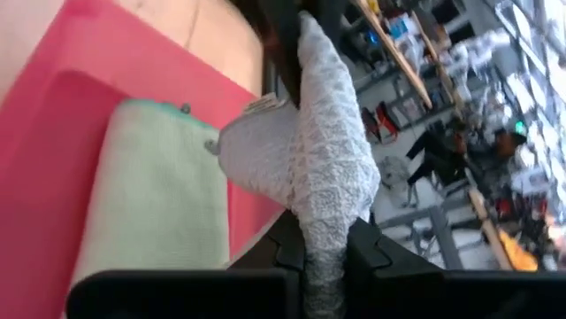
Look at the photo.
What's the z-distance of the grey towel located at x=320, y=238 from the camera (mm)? About 77 mm
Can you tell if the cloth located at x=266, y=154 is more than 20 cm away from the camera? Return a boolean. False
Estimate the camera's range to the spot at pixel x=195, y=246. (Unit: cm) About 18.8 cm
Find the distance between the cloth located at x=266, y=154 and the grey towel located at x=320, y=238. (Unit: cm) About 7.0 cm
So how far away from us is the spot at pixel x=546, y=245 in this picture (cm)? About 233.4 cm
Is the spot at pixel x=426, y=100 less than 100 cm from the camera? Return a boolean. False
